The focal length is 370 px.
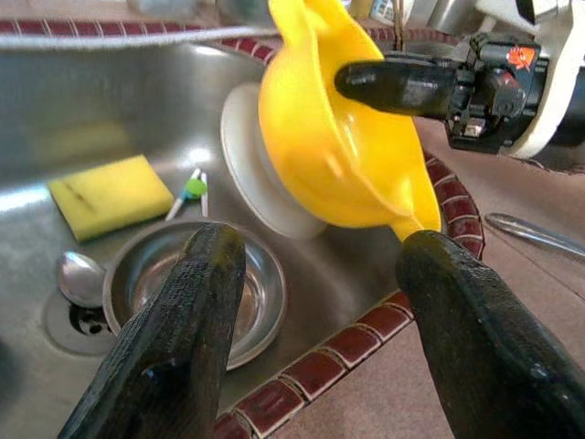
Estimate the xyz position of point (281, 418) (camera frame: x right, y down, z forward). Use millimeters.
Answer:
(-4, 63, 114)

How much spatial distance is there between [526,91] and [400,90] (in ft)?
0.206

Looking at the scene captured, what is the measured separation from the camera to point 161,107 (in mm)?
376

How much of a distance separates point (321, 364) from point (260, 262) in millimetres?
211

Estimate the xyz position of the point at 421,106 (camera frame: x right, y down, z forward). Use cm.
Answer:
(7.3, -6.2, 21.0)

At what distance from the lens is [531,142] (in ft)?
0.643

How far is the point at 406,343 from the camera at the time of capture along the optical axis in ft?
0.475

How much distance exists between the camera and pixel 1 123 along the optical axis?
0.965ft

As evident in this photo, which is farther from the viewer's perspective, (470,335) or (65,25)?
(65,25)

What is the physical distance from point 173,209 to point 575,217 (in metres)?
0.341

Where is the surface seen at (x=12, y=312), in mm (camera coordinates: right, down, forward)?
(-212, 73, 276)

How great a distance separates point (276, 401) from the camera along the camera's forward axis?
120 mm

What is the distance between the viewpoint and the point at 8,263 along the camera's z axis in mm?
299

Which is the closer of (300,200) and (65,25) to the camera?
(300,200)

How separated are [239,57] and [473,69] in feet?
0.789

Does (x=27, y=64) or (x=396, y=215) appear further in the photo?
(x=27, y=64)

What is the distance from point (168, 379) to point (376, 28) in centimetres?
59.7

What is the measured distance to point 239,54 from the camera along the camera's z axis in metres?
0.365

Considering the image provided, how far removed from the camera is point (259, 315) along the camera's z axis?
0.315m

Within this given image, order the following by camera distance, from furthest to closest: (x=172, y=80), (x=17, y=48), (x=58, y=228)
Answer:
(x=172, y=80)
(x=58, y=228)
(x=17, y=48)

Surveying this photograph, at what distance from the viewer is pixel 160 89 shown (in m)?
0.361

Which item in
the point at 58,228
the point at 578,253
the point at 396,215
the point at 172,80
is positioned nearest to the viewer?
the point at 396,215

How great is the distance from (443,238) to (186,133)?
36.7 centimetres
